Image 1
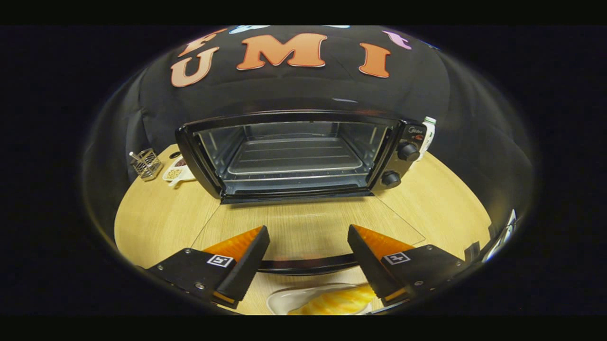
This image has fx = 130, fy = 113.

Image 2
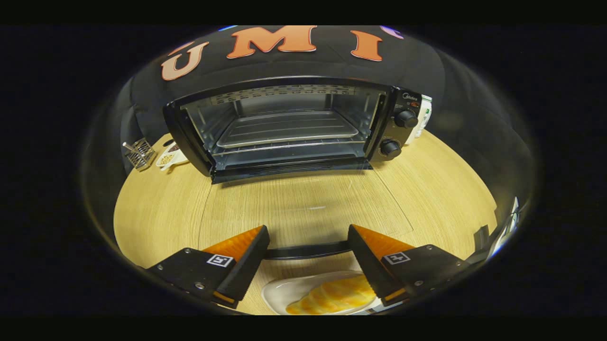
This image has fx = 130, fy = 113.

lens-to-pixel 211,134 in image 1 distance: 15.9 centimetres
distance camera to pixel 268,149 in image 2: 21.1 centimetres
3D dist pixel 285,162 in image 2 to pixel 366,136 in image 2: 16.7 centimetres
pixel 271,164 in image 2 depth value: 21.1 centimetres
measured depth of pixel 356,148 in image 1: 21.8 centimetres
